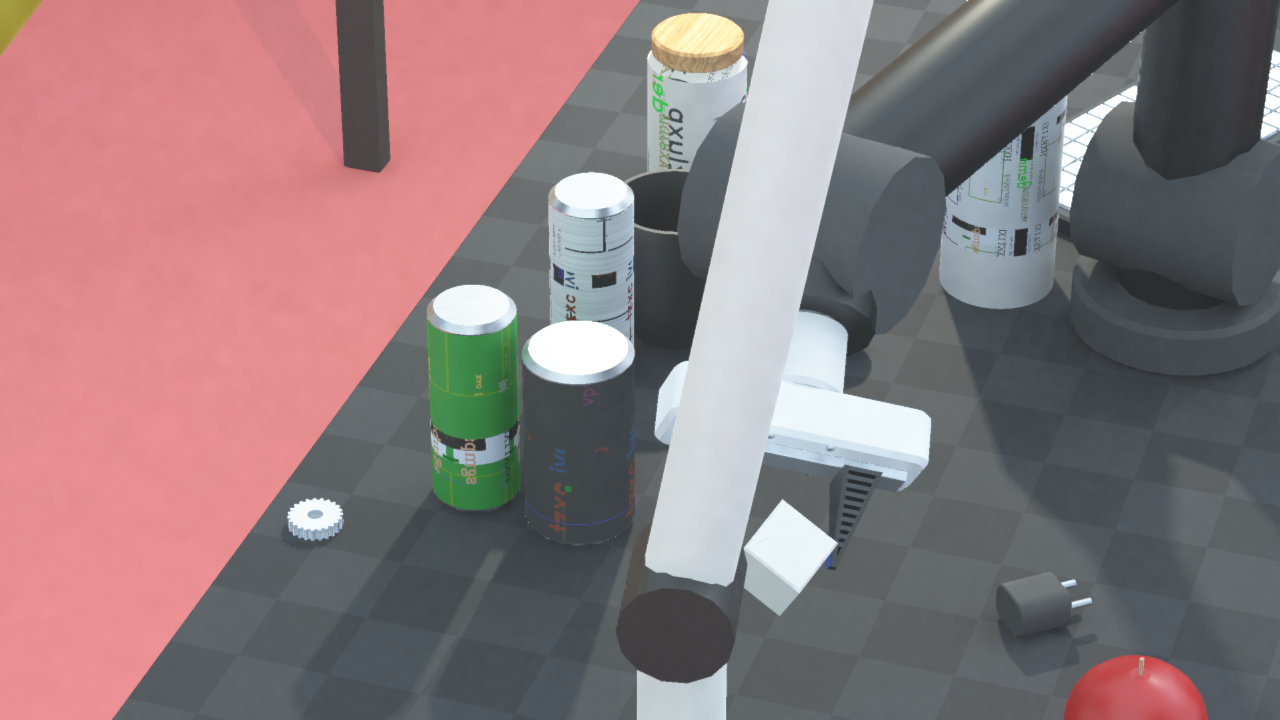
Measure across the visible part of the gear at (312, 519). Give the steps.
Real size ≈ 3.2 cm
Opposite edges: (288, 519), (342, 519)
Size in the image = 342 - 288 = 54 px
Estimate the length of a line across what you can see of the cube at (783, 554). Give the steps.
Real size ≈ 5.0 cm
Opposite edges: (752, 594), (809, 522)
Size in the image = sqrt((809 - 752)^2 + (594 - 522)^2) = 92 px
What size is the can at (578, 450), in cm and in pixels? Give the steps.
Real size ≈ 13.4 cm
Opposite edges: (578, 321), (578, 545)
Size in the image = 545 - 321 = 224 px
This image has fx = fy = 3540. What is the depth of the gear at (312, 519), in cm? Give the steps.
Distance = focal length * real size / size in the image = 3540 * 3.2 / 54 = 209.8 cm
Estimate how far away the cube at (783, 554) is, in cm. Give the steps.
Distance = focal length * real size / size in the image = 3540 * 5.0 / 92 = 192.4 cm
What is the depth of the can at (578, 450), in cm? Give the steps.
Distance = focal length * real size / size in the image = 3540 * 13.4 / 224 = 211.8 cm
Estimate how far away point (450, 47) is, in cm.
464.2
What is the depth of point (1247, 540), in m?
2.112
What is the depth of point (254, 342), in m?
4.042
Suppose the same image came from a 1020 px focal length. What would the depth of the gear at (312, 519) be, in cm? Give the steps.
Distance = focal length * real size / size in the image = 1020 * 3.2 / 54 = 60.4 cm
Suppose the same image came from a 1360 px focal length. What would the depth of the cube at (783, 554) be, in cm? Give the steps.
Distance = focal length * real size / size in the image = 1360 * 5.0 / 92 = 73.9 cm
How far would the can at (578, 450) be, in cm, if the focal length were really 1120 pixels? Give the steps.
Distance = focal length * real size / size in the image = 1120 * 13.4 / 224 = 67.0 cm
